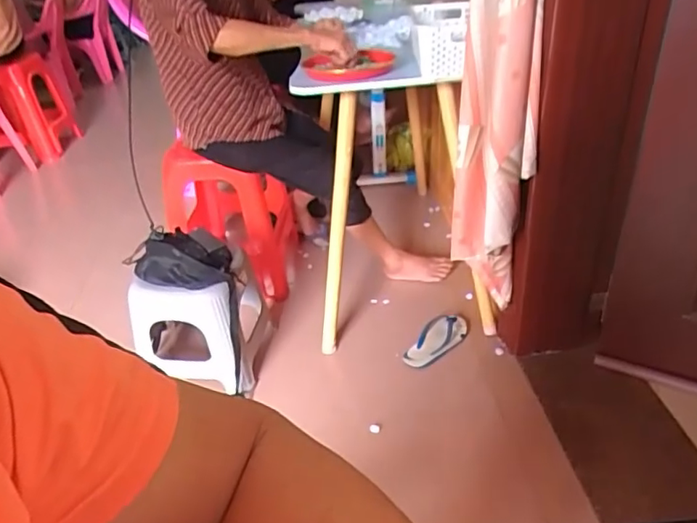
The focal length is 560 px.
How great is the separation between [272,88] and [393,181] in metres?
1.008

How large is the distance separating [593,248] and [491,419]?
0.497 meters

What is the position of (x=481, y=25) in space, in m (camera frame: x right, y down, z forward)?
(0.268, -0.477, 1.137)

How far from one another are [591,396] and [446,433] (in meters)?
0.361

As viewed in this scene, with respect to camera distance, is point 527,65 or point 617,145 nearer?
point 527,65

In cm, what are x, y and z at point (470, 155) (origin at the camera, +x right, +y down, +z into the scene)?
(26.6, -23.1, 123.0)

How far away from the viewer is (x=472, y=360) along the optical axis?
153.5 centimetres

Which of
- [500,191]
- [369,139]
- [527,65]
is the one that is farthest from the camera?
[369,139]

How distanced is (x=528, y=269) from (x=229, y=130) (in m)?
0.865

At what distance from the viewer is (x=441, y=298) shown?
1811mm

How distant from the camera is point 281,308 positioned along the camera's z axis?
1.803 meters

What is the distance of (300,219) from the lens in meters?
2.047

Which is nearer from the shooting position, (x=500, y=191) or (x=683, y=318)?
(x=500, y=191)

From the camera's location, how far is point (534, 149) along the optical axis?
1.221m

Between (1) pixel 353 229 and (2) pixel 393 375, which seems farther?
(1) pixel 353 229

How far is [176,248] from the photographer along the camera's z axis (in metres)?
1.315

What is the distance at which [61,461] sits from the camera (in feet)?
0.719

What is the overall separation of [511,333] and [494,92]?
72.3 centimetres

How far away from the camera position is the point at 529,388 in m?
1.437

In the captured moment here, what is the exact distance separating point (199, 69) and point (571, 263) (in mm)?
1017

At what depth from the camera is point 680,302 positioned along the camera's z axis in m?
1.317

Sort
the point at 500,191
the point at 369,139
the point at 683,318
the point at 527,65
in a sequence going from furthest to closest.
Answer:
the point at 369,139
the point at 683,318
the point at 500,191
the point at 527,65

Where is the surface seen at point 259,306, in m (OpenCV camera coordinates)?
(-0.260, 0.130, 1.640)
